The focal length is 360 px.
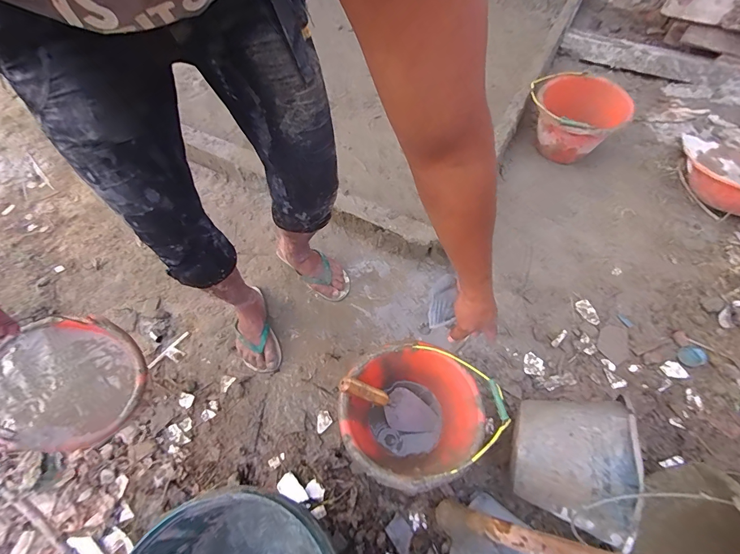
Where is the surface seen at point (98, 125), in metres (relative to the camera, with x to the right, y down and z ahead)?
(-0.362, -0.202, 0.482)

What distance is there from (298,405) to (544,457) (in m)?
0.564

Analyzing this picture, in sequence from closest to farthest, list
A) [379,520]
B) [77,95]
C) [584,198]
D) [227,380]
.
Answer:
[77,95]
[379,520]
[227,380]
[584,198]

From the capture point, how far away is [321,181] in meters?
0.643

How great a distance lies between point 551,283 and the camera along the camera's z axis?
3.560ft

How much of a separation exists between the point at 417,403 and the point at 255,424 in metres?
0.408

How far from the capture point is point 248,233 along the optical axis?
3.920 ft

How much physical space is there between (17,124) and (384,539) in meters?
2.042

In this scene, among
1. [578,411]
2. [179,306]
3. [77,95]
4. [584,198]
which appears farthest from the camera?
[584,198]

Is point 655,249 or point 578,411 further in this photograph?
point 655,249

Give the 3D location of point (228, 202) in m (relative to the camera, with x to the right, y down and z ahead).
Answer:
(-0.493, -0.261, 1.259)

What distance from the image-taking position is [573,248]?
3.772 ft

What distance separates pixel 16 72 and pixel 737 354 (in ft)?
5.163

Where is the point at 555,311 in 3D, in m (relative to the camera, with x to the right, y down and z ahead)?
(0.535, 0.100, 1.045)

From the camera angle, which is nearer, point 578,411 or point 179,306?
point 578,411

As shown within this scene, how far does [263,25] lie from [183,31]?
0.333 feet

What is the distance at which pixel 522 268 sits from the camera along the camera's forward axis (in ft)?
3.654

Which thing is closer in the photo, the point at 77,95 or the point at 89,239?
the point at 77,95

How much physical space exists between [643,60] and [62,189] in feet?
7.575

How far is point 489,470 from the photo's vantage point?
85.1 centimetres

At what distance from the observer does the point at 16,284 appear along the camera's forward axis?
1.136 m

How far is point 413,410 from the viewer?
0.864 meters

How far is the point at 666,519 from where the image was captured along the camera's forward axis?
738 mm
